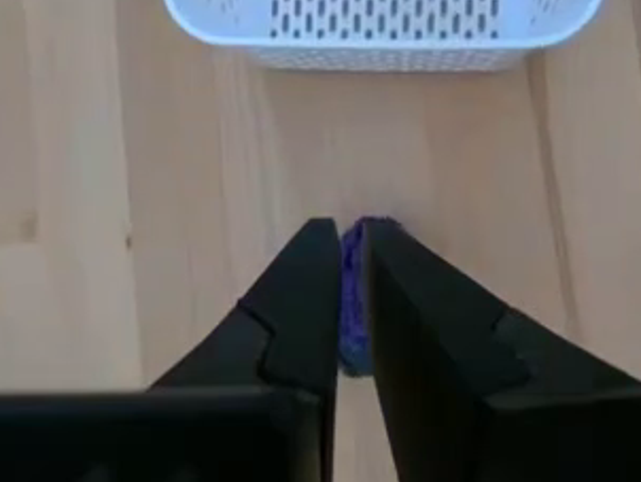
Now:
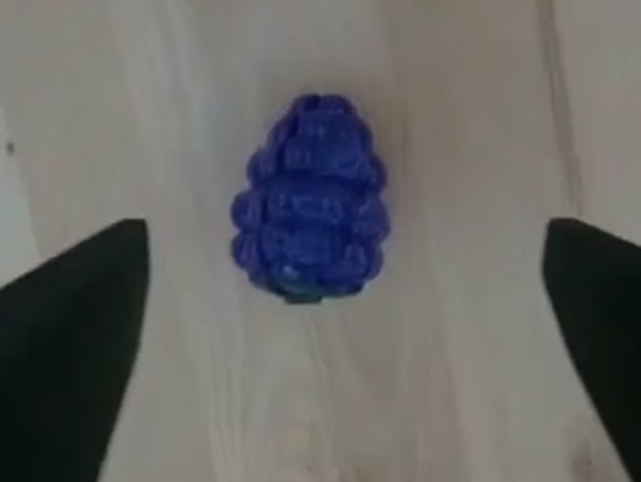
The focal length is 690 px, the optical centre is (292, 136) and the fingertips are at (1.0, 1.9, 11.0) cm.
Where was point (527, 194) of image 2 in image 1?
[536, 307]
